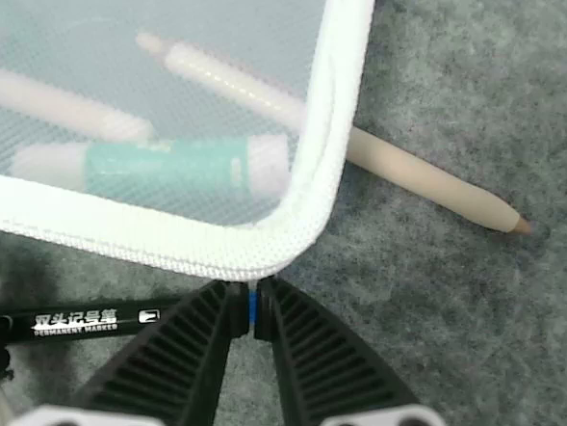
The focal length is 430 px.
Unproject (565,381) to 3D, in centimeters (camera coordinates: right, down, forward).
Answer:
(8.8, 5.2, 13.5)

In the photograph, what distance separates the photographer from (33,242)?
0.467ft

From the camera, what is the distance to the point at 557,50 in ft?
0.500

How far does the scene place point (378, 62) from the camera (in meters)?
0.152

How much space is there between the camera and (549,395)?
134 millimetres

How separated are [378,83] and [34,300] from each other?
0.442ft

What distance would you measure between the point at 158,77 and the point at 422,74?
0.091 m

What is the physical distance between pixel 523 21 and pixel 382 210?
0.281 ft

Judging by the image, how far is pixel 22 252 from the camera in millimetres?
142

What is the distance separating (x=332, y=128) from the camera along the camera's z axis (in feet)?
0.405

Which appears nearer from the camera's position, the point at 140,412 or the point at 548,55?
the point at 140,412

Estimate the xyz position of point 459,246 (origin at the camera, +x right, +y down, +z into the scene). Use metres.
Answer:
(0.057, 0.011, 0.142)

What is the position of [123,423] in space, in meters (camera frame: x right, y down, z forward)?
(-0.026, 0.034, 0.071)

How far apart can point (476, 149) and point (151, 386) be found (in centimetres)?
12.3

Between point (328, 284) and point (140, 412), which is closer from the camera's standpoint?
point (140, 412)

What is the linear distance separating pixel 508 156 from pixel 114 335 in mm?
139

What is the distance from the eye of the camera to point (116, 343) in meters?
0.137

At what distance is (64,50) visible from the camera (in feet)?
0.496

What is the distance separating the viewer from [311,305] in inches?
4.37

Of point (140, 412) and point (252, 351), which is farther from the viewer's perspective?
point (252, 351)

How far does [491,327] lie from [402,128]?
0.070m
